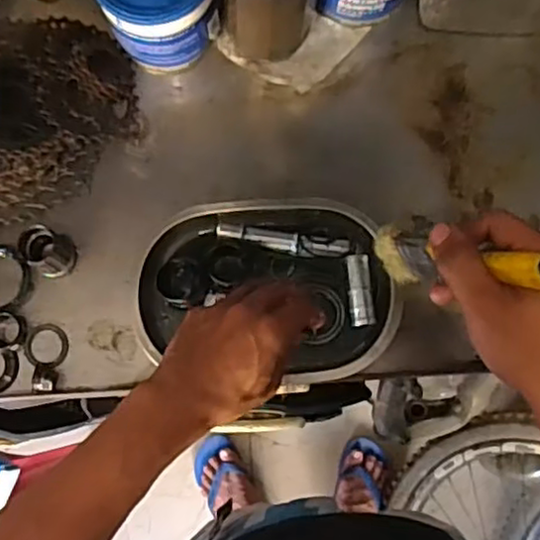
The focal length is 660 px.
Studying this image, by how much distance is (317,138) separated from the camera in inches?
24.05

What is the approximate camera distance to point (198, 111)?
24.22 inches

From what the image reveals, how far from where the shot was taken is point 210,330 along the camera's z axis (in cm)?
47.6

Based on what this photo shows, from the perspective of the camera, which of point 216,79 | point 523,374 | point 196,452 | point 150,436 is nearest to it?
point 523,374

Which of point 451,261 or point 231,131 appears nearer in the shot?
point 451,261

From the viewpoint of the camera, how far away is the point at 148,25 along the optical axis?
541mm

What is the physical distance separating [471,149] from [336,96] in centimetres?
12.8

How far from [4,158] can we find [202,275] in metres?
0.20

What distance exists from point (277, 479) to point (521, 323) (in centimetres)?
105.2

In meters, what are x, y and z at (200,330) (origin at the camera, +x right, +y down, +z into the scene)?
(-0.051, 0.045, 0.480)

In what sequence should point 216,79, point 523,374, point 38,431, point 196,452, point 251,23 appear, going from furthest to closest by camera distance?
point 196,452, point 38,431, point 216,79, point 251,23, point 523,374

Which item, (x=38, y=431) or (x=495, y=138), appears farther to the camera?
(x=38, y=431)

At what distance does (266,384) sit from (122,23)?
30.9cm

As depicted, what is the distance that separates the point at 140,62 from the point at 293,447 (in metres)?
0.95

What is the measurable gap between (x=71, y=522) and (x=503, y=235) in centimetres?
32.1

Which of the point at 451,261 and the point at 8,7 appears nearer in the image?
the point at 451,261

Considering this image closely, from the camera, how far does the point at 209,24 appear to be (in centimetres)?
60.1

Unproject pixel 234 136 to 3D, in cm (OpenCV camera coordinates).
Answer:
(-3.3, -11.9, 60.9)

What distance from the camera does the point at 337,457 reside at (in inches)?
53.23

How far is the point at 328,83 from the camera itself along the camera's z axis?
2.015ft

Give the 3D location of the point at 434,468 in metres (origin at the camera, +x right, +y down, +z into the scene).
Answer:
(0.301, 0.365, 1.213)

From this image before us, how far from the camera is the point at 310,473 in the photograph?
4.415 ft

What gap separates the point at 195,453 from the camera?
134.5 cm
